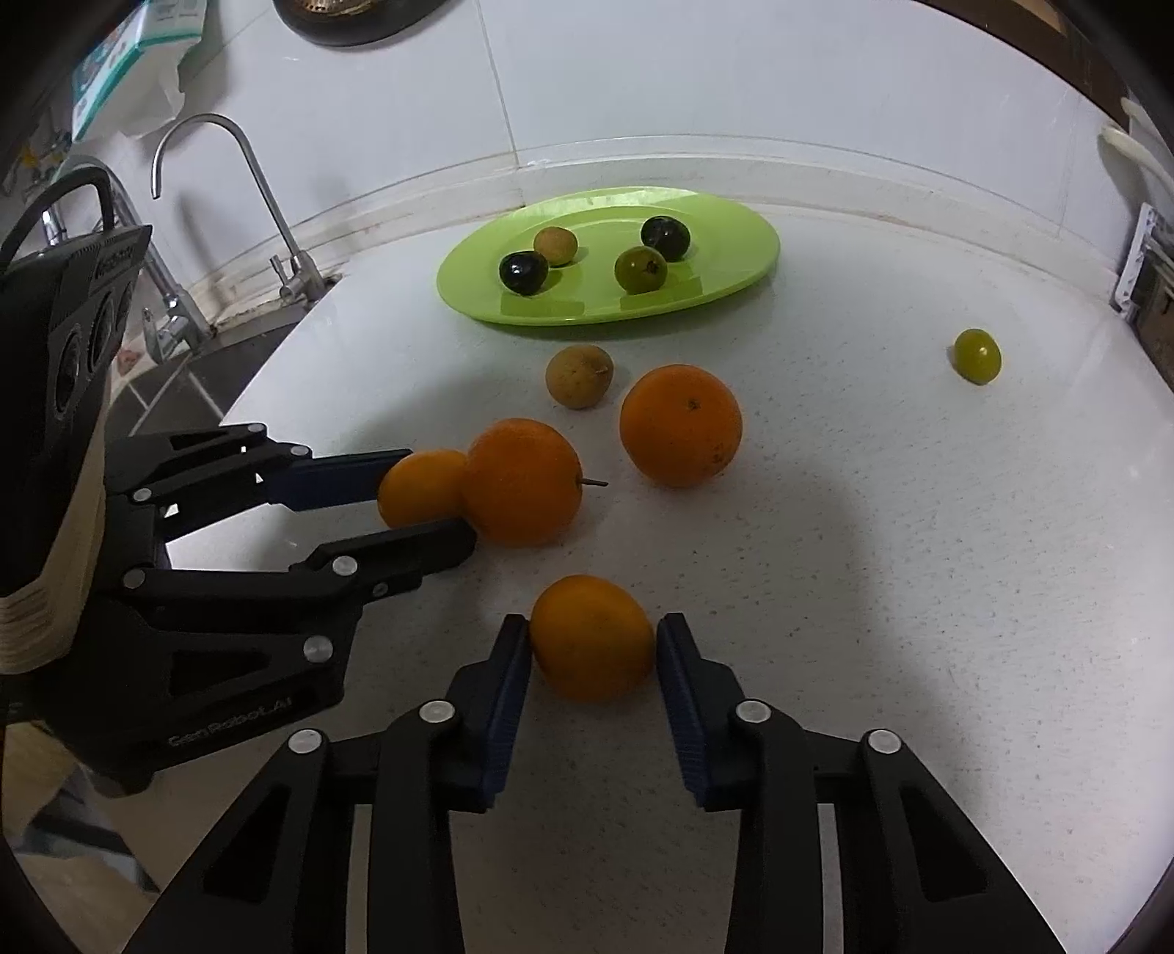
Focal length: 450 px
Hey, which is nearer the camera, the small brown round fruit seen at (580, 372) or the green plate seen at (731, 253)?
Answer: From the camera's viewpoint, the closer of the small brown round fruit seen at (580, 372) and the green plate seen at (731, 253) is the small brown round fruit.
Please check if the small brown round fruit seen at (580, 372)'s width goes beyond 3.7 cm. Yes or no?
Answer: No
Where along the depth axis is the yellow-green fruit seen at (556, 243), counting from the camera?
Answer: The distance from the camera to the yellow-green fruit seen at (556, 243) is 24.6 cm.
